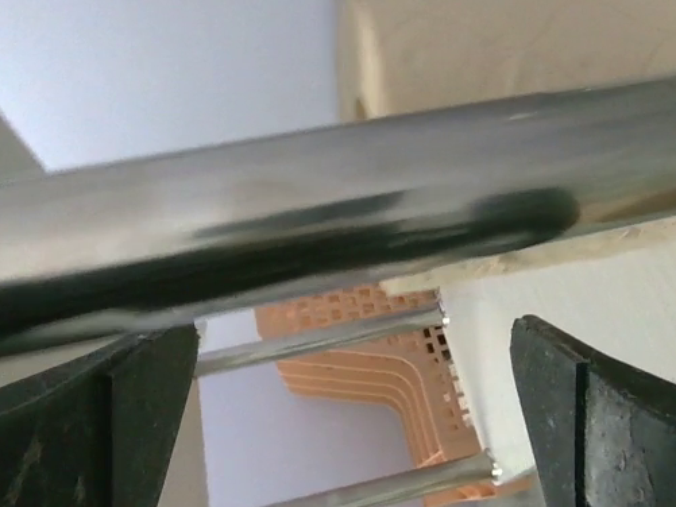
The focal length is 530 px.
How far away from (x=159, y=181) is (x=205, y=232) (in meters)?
0.013

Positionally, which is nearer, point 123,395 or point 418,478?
point 123,395

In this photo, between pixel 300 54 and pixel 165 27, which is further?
pixel 300 54

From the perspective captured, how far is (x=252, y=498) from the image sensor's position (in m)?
0.908

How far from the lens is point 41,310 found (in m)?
0.090

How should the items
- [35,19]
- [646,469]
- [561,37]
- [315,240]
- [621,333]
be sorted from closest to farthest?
[646,469]
[315,240]
[561,37]
[621,333]
[35,19]

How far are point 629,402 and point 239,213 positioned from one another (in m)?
0.070

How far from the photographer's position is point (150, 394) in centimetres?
12.3

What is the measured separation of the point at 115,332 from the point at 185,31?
1.224ft

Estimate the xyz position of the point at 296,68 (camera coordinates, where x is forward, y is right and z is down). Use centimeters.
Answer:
(46.8, -3.6, -16.2)

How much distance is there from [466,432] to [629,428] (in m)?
0.577

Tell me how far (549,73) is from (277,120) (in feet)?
1.227

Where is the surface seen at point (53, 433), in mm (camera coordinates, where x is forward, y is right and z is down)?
(88, -46, 29)

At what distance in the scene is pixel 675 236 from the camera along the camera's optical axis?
192mm

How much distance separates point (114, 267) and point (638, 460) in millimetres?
86

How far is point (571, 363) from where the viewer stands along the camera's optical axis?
0.329ft

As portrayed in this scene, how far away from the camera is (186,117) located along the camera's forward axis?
478mm

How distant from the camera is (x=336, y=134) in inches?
3.86

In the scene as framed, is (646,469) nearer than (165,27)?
Yes

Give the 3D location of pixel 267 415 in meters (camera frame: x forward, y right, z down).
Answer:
(0.974, -0.127, 0.297)

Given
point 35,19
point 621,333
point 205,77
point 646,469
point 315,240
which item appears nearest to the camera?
point 646,469

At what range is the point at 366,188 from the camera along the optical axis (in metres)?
0.092

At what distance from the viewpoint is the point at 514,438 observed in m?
0.419
